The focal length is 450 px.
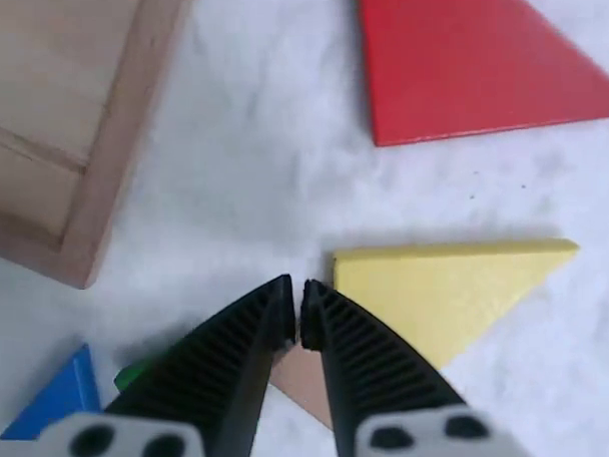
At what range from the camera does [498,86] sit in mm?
111

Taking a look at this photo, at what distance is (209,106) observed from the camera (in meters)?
0.125

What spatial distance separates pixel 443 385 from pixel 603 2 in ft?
0.341

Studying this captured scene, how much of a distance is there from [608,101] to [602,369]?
0.277 ft

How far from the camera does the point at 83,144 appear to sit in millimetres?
128

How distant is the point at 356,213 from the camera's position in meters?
0.131

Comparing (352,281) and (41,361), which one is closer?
(352,281)

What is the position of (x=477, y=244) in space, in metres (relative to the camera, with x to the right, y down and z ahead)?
(0.050, 0.004, 0.129)

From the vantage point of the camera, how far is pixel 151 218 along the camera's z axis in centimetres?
13.5

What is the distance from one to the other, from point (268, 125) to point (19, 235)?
77 mm

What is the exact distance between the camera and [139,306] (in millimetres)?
143

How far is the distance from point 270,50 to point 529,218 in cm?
8.6

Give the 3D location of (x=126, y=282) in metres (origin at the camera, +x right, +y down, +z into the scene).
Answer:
(-0.055, 0.017, 0.141)

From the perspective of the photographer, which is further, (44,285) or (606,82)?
(44,285)

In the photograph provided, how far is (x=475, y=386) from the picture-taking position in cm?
14.5

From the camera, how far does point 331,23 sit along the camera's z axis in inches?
4.61

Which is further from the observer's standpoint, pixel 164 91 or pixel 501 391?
pixel 501 391

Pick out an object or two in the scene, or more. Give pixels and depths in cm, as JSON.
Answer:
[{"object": "yellow triangle", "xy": [435, 286], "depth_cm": 12.7}, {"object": "desk", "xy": [264, 156], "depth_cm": 12.8}]
